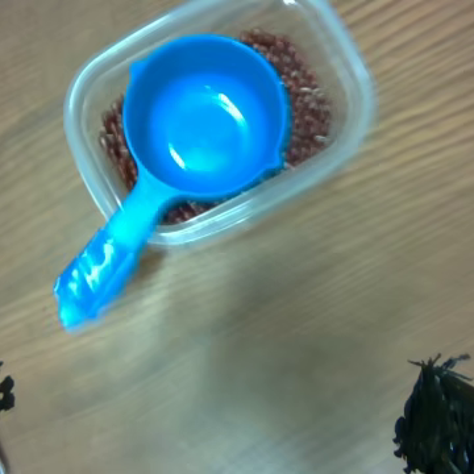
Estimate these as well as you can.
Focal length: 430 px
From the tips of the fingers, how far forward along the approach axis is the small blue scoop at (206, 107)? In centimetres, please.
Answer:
19.2 centimetres
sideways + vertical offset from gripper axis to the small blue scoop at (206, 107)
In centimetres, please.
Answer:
left 0.2 centimetres, up 3.5 centimetres
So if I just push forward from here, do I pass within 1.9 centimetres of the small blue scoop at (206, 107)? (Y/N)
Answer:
N
